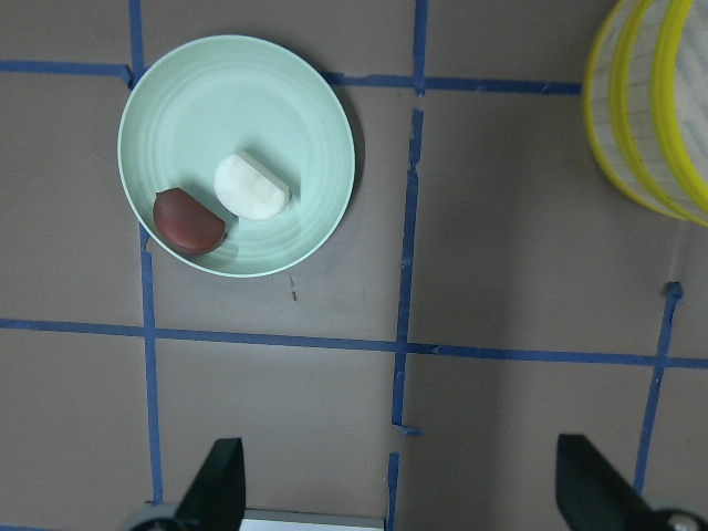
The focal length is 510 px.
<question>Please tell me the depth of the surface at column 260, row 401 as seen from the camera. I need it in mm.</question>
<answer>It's roughly 503 millimetres from the lens.</answer>
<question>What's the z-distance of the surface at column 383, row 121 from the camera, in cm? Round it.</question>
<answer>The camera is 44 centimetres from the surface at column 383, row 121.</answer>
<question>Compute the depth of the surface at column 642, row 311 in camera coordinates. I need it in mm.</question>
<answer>Close to 465 millimetres.</answer>
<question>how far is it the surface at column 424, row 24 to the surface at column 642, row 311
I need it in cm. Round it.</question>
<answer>About 32 centimetres, straight-line.</answer>
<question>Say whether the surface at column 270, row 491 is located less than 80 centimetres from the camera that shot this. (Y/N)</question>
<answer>Y</answer>
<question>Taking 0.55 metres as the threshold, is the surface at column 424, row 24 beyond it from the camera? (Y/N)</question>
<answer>N</answer>
